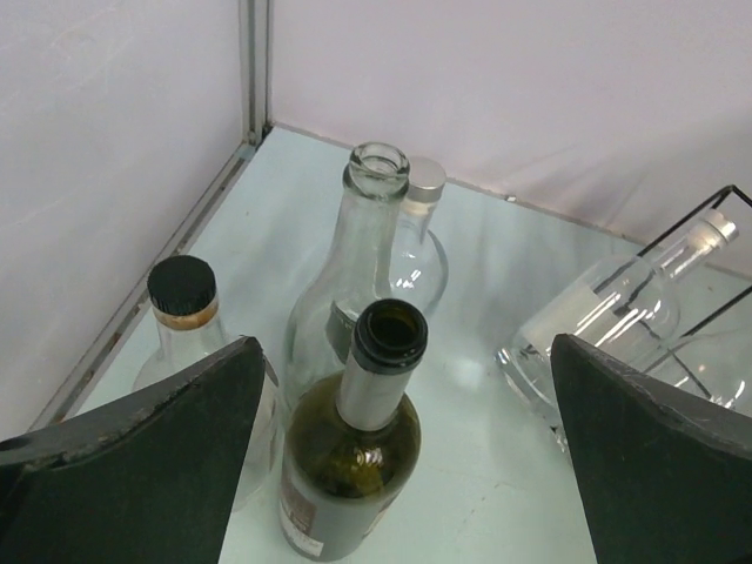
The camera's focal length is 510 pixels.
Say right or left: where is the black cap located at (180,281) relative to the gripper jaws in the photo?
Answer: left
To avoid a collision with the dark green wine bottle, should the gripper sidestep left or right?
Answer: right
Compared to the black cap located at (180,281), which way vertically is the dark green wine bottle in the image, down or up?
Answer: down
